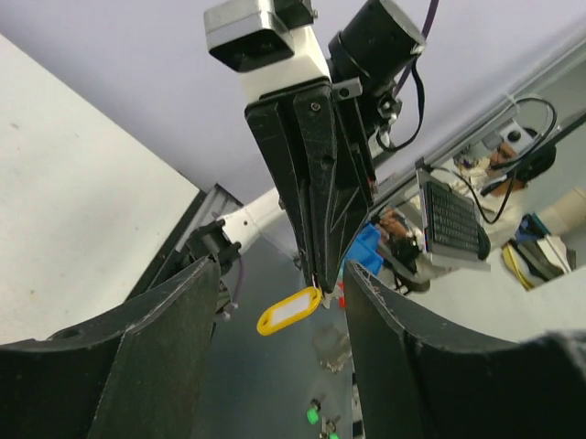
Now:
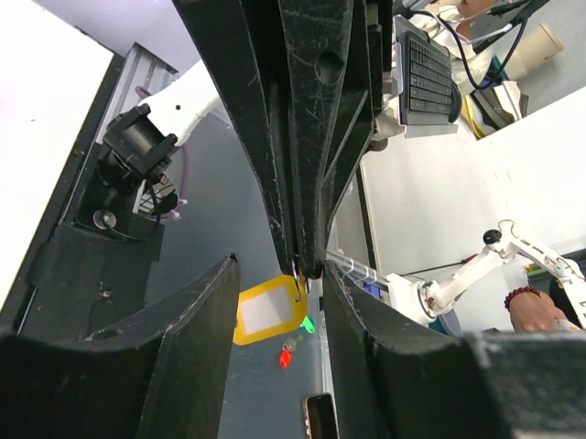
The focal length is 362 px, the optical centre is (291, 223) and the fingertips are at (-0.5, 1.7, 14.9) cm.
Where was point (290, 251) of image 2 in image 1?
[311, 269]
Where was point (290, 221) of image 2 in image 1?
[311, 250]
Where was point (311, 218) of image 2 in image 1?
[323, 244]
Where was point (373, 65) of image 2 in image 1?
[360, 173]
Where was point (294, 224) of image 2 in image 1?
[313, 251]
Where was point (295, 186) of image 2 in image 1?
[313, 227]
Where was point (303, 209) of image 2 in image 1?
[318, 240]
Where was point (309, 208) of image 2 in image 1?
[321, 238]
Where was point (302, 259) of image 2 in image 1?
[319, 274]
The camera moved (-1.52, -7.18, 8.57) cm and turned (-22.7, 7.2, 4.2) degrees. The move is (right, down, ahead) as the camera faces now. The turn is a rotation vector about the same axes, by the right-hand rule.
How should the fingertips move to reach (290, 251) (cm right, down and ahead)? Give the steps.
In image 1: (311, 269)
Lens distortion: small
Corrected for the turn = (311, 269) rotated by (22.7, -7.2, -4.2) degrees = (263, 123)
Parallax in y = 123 − 251 = -128 px
Pixels from centre = 123 − 223 = -100 px
Depth = (focal length × move down − pixels from centre × move ahead) / parallax = (362 × (-7.18) − (-100) × 8.57) / (-128) = (-2599.16 − (-857)) / (-128) = -1742.16 / (-128) = 13.6 cm
Right of the camera = (x − centre x) × depth / focal length = (290 − 291) × 13.6 / 362 = 0.0 cm
Down from the camera = (y − centre y) × depth / focal length = (251 − 223) × 13.6 / 362 = 1.1 cm
From the fingertips = (right, down, depth) − fingertips = (0.0, 1.1, 13.6) − (-0.5, 1.7, 14.9) = (0.5, -0.6, -1.3) cm
Would the fingertips close on that exact spot? maybe
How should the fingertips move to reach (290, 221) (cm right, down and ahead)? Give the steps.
In image 1: (311, 250)
Lens distortion: small
Corrected for the turn = (311, 250) rotated by (22.7, -7.2, -4.2) degrees = (261, 102)
Parallax in y = 102 − 221 = -119 px
Pixels from centre = 102 − 223 = -121 px
Depth = (focal length × move down − pixels from centre × move ahead) / parallax = (362 × (-7.18) − (-121) × 8.57) / (-119) = (-2599.16 − (-1036.97)) / (-119) = -1562.19 / (-119) = 13.1 cm
Right of the camera = (x − centre x) × depth / focal length = (290 − 291) × 13.1 / 362 = 0.0 cm
Down from the camera = (y − centre y) × depth / focal length = (221 − 223) × 13.1 / 362 = -0.1 cm
From the fingertips = (right, down, depth) − fingertips = (0.0, -0.1, 13.1) − (-0.5, 1.7, 14.9) = (0.5, -1.8, -1.8) cm
Would the fingertips close on that exact spot? no
